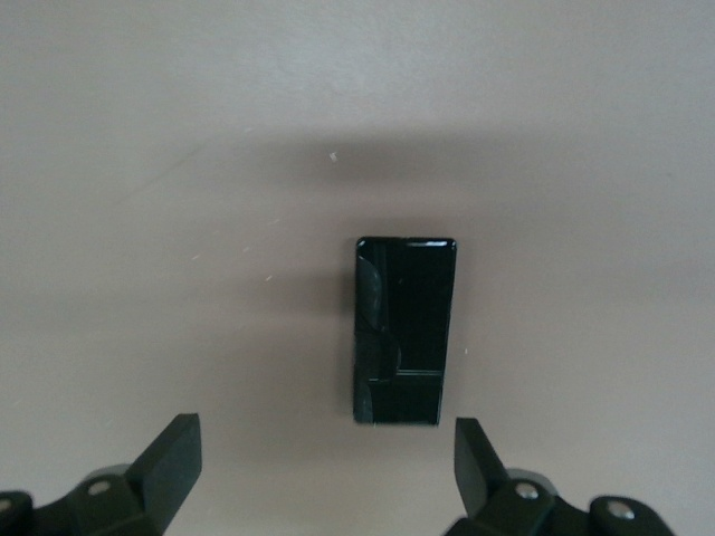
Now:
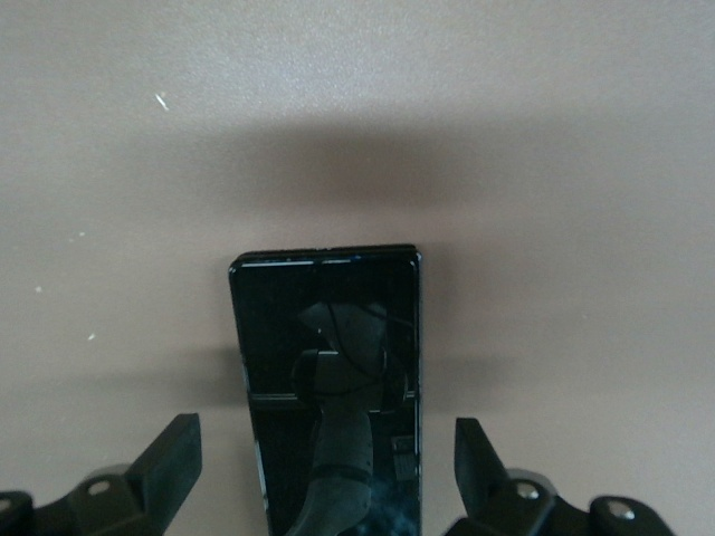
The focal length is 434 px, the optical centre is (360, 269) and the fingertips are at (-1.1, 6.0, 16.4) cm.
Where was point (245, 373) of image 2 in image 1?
[353, 309]
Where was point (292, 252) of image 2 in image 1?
[389, 237]
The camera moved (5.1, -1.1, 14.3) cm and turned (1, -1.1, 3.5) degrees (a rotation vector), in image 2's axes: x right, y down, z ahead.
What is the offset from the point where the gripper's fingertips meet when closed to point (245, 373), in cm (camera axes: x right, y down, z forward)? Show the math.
Match in image 1: (353, 309)
Lens distortion: small
Corrected for the turn = (353, 309) rotated by (-1, 1.1, -3.5) degrees = (364, 317)
Disparity in x = 364 - 245 = 119 px
Pixels from centre = 364 - 360 = 4 px
Depth = (focal length · move right - pixels from centre · move ahead) / disparity = (434 · 5.1 - 4 · 14.3) / 119 = (2213.4 - 57.2) / 119 = 2156.2 / 119 = 18.1 cm
Right of the camera = (x - centre x) · depth / focal length = (245 - 360) · 18.1 / 434 = -4.8 cm
Down from the camera = (y - centre y) · depth / focal length = (373 - 269) · 18.1 / 434 = 4.3 cm
Offset = (right, down, depth) - fingertips = (-4.8, 4.3, 18.1) - (-1.1, 6.0, 16.4) = (-3.7, -1.7, 1.7) cm
Between the fingers? no
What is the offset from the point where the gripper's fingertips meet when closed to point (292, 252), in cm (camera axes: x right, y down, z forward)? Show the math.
Match in image 1: (389, 237)
Lens distortion: small
Corrected for the turn = (389, 237) rotated by (-1, 1.1, -3.5) degrees = (396, 243)
Disparity in x = 396 - 292 = 104 px
Pixels from centre = 396 - 360 = 36 px
Depth = (focal length · move right - pixels from centre · move ahead) / disparity = (434 · 5.1 - 36 · 14.3) / 104 = (2213.4 - 514.8) / 104 = 1698.6 / 104 = 16.3 cm
Right of the camera = (x - centre x) · depth / focal length = (292 - 360) · 16.3 / 434 = -2.6 cm
Down from the camera = (y - centre y) · depth / focal length = (252 - 269) · 16.3 / 434 = -0.6 cm
Offset = (right, down, depth) - fingertips = (-2.6, -0.6, 16.3) - (-1.1, 6.0, 16.4) = (-1.5, -6.6, -0.1) cm
Between the fingers? no
